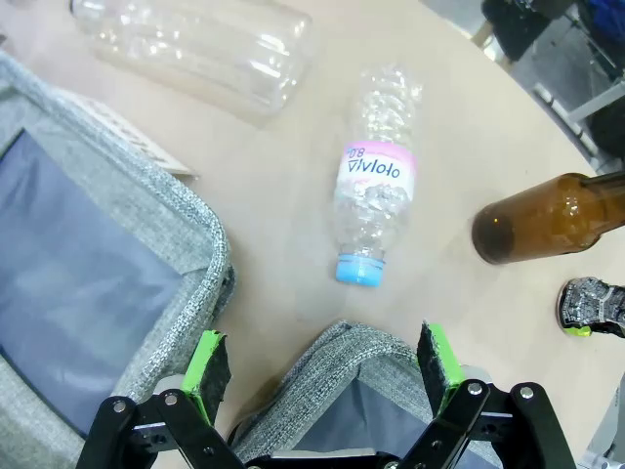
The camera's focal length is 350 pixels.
Query: distance camera the dark can located at (591,304)
Result: Roughly 255 mm.
Query: Ranking the brown bottle located at (547,220) and the spot at pixel (437,171) by distance from the camera, which comes out farther?
Result: The spot at pixel (437,171) lies farther out.
Query: Distance from camera: which is greater, the spot at pixel (356,331) or the spot at pixel (433,342)?
Result: The spot at pixel (356,331) is further.
